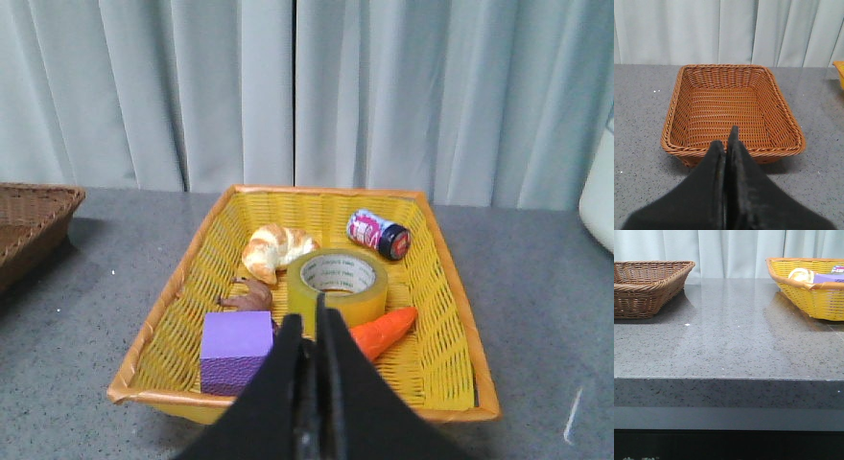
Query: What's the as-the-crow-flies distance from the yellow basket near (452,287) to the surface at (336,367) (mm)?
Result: 416
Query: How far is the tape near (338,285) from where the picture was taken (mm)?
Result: 561
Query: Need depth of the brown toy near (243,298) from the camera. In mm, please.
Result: 503
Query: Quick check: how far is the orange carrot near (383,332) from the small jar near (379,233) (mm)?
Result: 176
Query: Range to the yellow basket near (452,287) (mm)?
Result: 474
